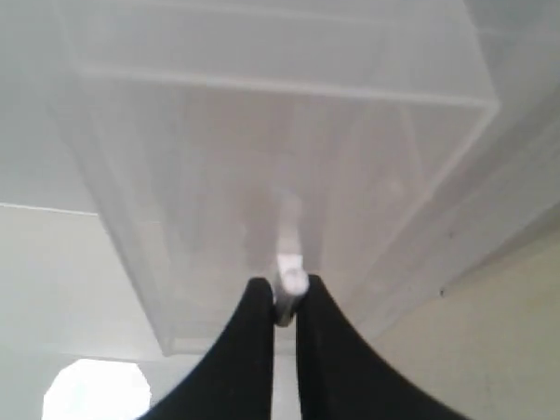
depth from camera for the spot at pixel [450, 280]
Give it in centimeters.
about 39.8 centimeters

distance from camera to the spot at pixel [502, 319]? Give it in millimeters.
about 323 millimeters

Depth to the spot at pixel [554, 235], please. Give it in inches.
about 11.2 inches

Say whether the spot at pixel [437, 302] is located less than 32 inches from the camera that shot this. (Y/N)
Y

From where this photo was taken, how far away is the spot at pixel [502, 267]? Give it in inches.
about 13.1 inches

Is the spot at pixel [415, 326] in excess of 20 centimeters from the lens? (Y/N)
Y

